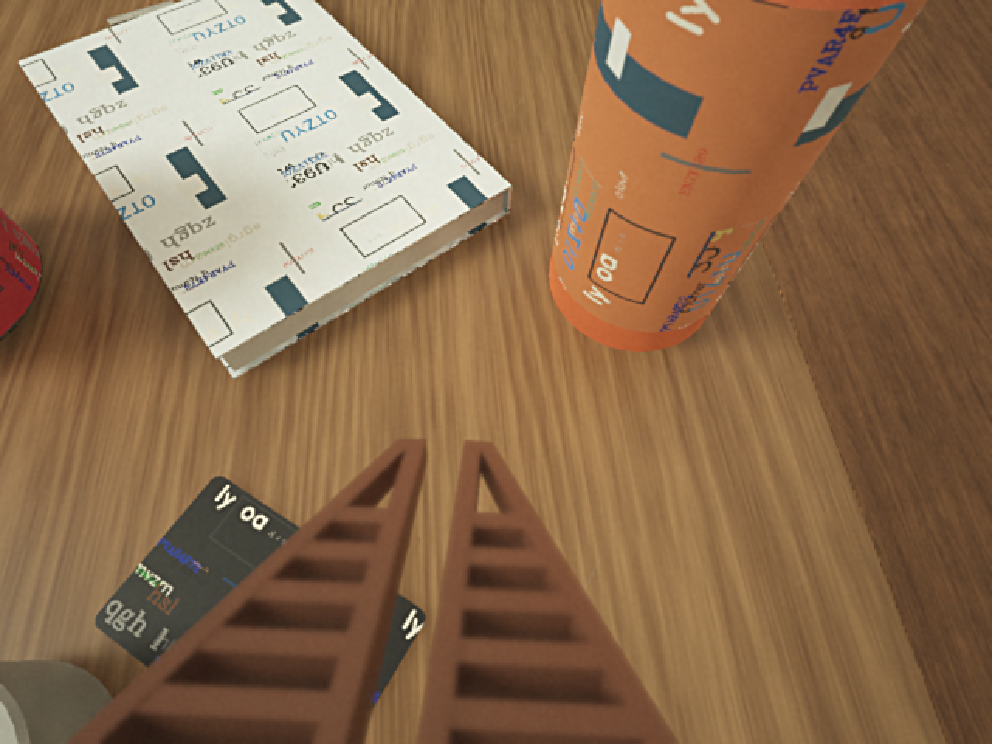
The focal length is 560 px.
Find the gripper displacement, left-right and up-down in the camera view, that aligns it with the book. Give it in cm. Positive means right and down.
-9.5, -1.4
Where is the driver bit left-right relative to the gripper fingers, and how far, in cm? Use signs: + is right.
-19.2
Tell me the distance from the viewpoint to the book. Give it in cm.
23.3
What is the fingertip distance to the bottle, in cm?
9.7
